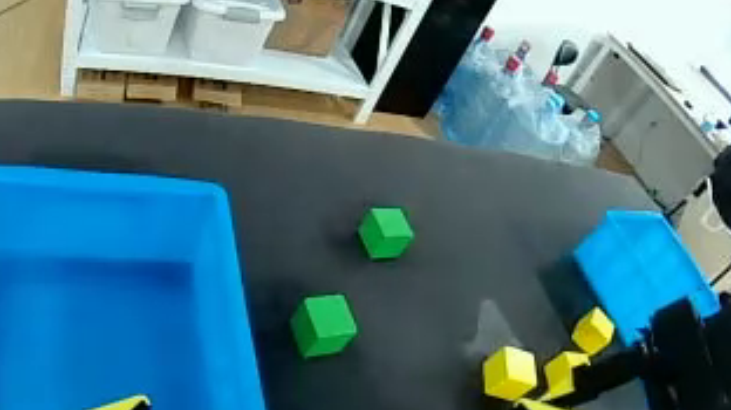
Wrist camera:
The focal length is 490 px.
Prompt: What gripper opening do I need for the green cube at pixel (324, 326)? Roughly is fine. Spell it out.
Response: four centimetres

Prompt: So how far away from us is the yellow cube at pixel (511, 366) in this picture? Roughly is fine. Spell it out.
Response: thirty-five centimetres

